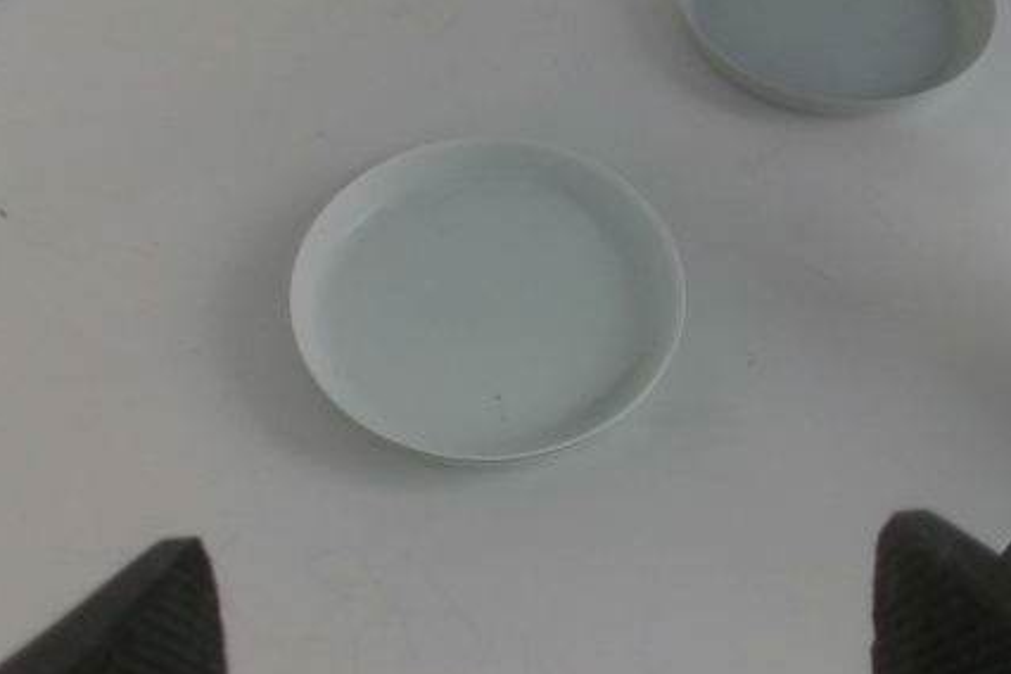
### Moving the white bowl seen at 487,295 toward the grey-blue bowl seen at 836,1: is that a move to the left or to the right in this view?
Right.

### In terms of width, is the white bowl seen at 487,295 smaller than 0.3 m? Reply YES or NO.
YES.

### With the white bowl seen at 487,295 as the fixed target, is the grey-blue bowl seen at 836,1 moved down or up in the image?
Down.

